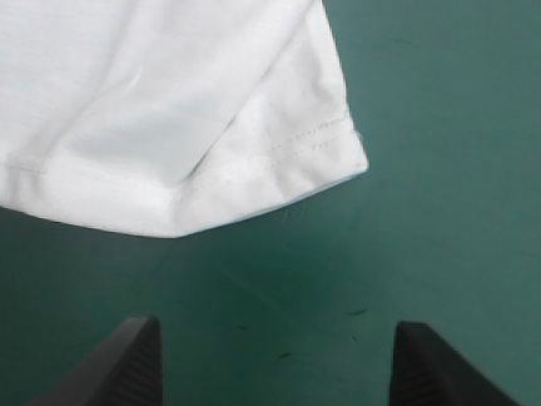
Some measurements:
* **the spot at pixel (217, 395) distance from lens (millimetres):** 238
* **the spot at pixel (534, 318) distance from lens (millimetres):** 239
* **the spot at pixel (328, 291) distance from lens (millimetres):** 238
